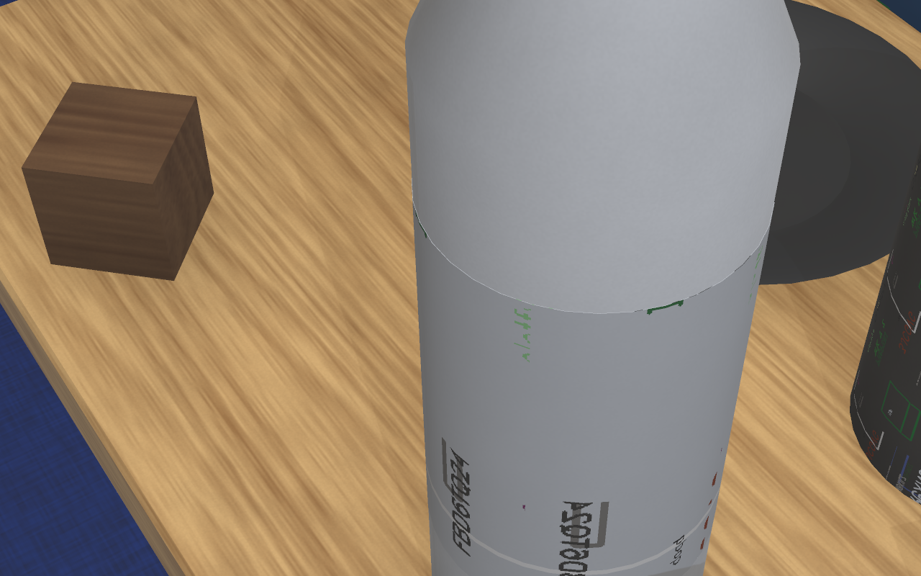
[request] How far away from the viewer does the block at (x=120, y=180) sit? Answer in a sentence.
[reply] That's 47.2 centimeters.
[request] Tell me whether the spot at (x=724, y=489) is closer to the camera than the spot at (x=524, y=514). True or false?
[reply] False.
[request] If I'm looking through this camera, how far away is the spot at (x=606, y=376)? Answer in a sentence.
[reply] It's about 30.1 centimeters away.
[request] Distance of the spot at (x=714, y=394) from the lens? Tell me briefly.
[reply] Maybe 32.3 centimeters.
[request] How far is the spot at (x=898, y=146) from me, looking through this camera? Tell me briefly.
[reply] Maybe 52.9 centimeters.
